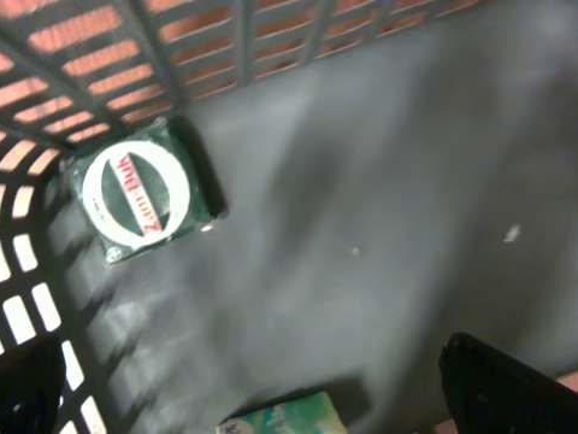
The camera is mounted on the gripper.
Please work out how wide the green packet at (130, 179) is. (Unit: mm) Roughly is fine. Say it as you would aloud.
sixty-two millimetres
